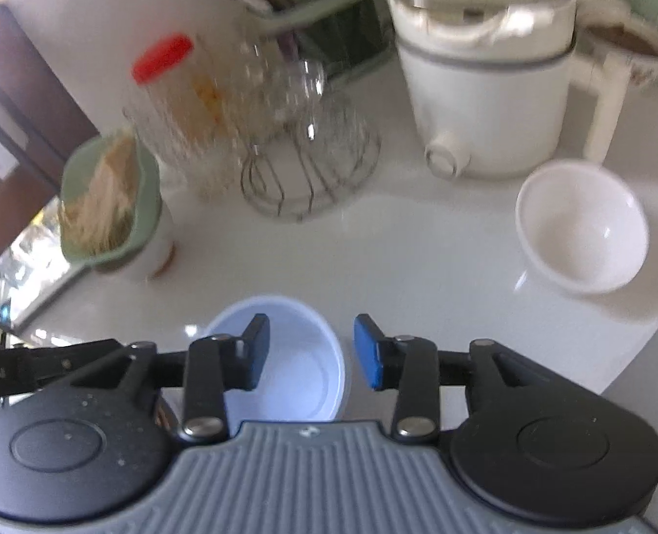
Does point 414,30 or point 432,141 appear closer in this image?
point 414,30

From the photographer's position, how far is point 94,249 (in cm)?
33.2

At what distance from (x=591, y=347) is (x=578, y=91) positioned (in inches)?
9.21

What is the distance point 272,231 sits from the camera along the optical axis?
1.244ft

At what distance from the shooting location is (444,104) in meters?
0.275

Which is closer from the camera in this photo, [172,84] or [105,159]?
[105,159]

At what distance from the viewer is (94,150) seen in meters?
0.327

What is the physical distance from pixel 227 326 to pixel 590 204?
0.329 meters

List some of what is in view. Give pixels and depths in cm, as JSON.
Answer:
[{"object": "white bowl", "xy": [583, 228], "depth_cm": 27.1}, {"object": "blue bowl", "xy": [286, 364], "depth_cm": 30.3}, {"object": "electric pot", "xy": [486, 82], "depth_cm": 22.9}, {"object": "white counter", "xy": [403, 267], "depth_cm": 31.5}]

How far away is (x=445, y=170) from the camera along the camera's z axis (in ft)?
1.054

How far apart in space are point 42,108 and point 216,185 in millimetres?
277

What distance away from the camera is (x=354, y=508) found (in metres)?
0.043

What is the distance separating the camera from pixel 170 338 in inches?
13.88

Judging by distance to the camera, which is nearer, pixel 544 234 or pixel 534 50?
pixel 534 50

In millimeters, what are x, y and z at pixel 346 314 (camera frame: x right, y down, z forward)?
(15, 41, 310)

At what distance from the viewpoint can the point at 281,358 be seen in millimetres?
307

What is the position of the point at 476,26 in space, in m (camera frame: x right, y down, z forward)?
(0.104, -0.161, 0.191)

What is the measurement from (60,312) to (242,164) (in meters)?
0.357
